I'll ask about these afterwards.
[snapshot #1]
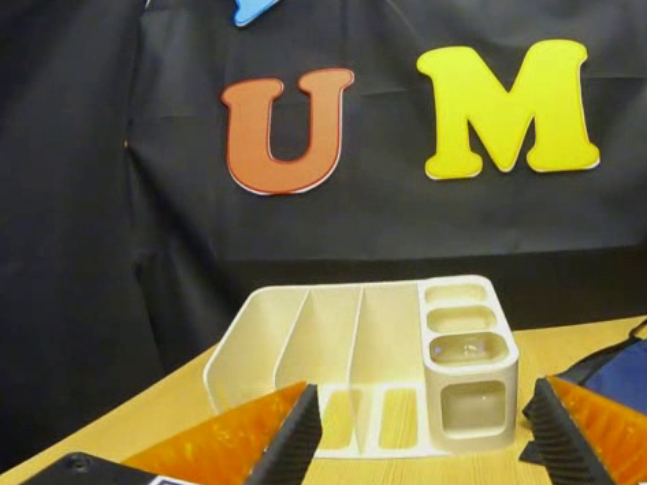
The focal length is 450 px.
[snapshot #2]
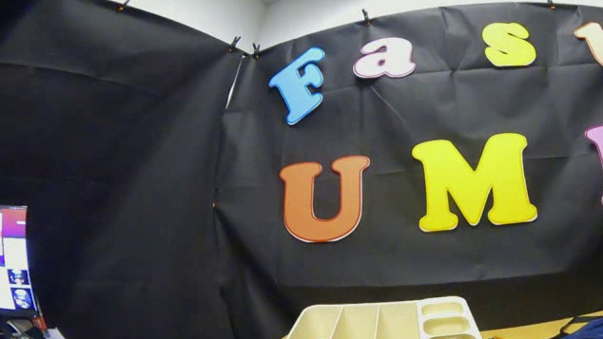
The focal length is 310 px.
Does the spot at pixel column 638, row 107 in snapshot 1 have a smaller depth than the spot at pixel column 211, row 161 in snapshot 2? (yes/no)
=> Yes.
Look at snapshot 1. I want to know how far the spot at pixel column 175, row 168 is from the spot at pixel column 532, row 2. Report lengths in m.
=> 0.880 m.
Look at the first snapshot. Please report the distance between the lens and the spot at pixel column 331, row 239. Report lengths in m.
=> 0.865 m.
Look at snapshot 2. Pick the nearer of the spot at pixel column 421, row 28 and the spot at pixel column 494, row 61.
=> The spot at pixel column 494, row 61.
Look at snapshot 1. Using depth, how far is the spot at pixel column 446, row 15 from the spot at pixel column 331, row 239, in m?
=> 0.577 m.
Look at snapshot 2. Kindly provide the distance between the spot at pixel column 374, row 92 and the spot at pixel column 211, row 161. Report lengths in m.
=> 0.646 m.
